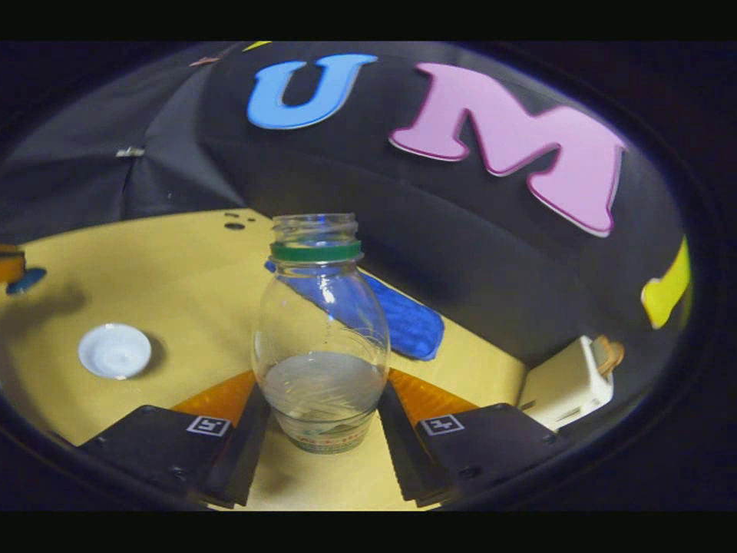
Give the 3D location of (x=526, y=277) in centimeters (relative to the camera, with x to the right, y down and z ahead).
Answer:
(28.0, 0.0, 36.3)

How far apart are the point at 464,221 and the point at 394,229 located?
13.7cm

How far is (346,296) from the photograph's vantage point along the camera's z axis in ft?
0.301

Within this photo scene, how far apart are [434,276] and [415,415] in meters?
0.399

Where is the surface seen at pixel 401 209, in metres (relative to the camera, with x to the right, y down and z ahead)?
(0.063, -0.138, 0.429)

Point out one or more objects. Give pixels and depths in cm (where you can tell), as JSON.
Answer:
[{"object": "white dish", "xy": [114, 350]}, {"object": "bottle", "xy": [320, 339], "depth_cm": 8.7}]

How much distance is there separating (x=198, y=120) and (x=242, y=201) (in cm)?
29.7

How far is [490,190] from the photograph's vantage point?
1.088 feet

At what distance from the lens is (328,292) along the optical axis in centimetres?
8.8

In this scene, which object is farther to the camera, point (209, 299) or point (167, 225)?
point (167, 225)

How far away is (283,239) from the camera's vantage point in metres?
0.085

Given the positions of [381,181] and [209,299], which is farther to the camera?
[381,181]

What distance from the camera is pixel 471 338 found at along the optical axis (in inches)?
17.86

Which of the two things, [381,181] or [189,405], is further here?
[381,181]

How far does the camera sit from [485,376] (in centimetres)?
36.1

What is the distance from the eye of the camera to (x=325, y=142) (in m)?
0.408

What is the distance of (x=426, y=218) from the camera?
0.413 meters

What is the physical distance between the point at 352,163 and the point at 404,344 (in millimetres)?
371
